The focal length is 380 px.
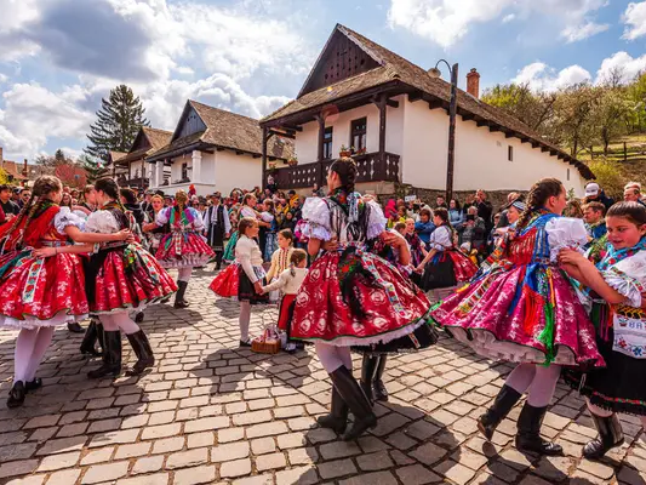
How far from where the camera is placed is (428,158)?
51.1 feet

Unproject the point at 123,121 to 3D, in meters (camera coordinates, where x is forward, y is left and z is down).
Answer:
(49.46, 25.66, -15.52)

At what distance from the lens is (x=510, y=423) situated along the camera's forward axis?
301cm

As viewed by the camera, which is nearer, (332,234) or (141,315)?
(332,234)

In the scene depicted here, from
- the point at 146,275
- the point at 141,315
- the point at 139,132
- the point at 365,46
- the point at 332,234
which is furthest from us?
the point at 139,132

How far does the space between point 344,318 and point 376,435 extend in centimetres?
103

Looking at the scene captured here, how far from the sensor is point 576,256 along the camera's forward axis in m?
2.24

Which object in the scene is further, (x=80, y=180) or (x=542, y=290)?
(x=80, y=180)

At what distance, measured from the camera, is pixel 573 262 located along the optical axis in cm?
225

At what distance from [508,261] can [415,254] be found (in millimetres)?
4273

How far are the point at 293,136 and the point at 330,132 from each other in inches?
121

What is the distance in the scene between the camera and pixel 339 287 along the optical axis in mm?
2619

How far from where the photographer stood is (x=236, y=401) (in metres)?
3.35

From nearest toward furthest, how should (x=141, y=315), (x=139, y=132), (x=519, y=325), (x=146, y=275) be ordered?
1. (x=519, y=325)
2. (x=146, y=275)
3. (x=141, y=315)
4. (x=139, y=132)

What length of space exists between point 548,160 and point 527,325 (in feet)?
84.9

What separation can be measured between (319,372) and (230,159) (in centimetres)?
2256

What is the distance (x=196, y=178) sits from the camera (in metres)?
23.8

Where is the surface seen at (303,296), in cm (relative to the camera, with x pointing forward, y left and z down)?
(267, 13, 38)

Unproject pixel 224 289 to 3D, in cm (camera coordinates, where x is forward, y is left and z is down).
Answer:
(509, 130, 62)

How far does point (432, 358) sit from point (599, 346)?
7.48ft

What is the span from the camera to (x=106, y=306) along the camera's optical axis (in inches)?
140

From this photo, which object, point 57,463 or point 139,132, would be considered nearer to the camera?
point 57,463

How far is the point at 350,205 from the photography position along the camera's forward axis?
9.19ft
